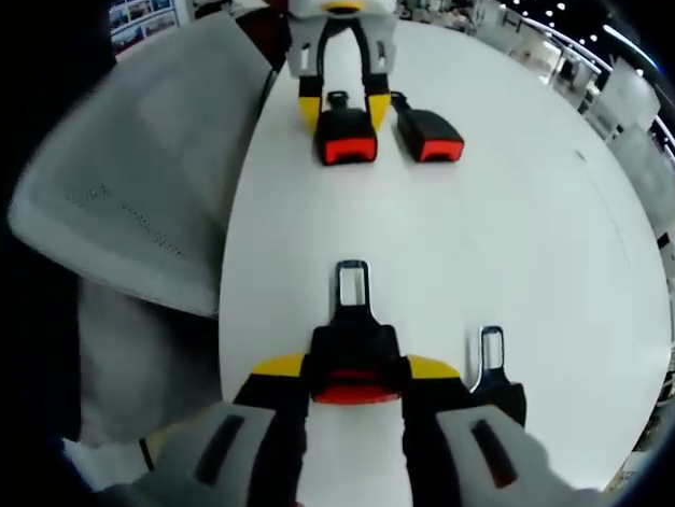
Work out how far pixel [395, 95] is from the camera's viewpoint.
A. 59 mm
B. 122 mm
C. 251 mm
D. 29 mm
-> C
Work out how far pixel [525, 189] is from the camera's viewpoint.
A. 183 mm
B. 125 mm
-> A
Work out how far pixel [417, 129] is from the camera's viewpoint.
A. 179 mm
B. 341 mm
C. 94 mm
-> A
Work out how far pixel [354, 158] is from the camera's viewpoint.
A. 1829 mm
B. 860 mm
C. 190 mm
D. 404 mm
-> C
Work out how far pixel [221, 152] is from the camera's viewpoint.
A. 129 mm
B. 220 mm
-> B
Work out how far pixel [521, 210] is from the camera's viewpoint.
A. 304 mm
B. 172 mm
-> B
